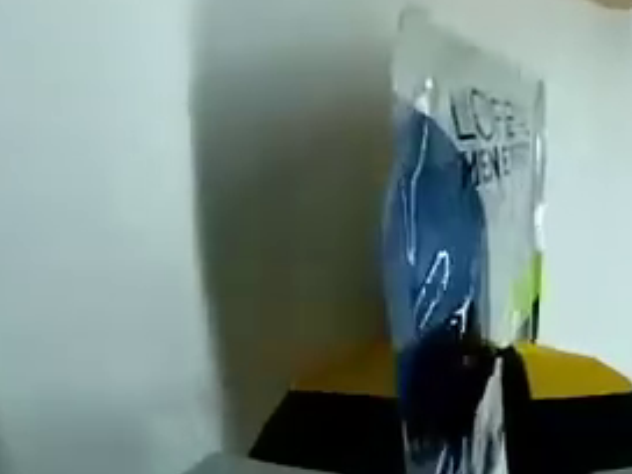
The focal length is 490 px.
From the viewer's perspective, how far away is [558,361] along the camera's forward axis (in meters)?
0.094

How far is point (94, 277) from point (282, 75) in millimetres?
60

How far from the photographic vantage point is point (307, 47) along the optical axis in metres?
0.106

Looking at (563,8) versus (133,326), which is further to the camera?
(563,8)

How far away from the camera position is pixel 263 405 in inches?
4.67

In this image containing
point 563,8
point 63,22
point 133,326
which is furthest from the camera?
point 563,8

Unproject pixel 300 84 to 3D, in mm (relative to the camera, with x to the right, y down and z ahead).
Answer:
(-4, -34, 108)

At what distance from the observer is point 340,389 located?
3.79 inches

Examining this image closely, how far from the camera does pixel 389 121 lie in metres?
0.122

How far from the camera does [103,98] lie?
0.285 ft

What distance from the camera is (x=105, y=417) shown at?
0.098 meters

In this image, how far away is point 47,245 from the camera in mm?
87

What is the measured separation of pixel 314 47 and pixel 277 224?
0.041m

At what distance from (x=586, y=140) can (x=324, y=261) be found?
130 millimetres

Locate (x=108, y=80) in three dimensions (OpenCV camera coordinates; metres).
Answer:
(-0.042, -0.028, 0.086)

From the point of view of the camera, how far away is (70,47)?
81 mm

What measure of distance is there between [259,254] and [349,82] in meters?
0.046

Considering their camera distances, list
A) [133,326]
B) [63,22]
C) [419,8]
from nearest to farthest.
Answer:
[63,22] → [133,326] → [419,8]

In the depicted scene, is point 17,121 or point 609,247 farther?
point 609,247

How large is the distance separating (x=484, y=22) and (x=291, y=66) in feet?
0.227

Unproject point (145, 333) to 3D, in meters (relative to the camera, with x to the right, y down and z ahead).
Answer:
(-0.037, 0.022, 0.101)

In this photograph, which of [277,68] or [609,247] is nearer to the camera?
[277,68]

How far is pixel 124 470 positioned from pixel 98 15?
0.323 feet
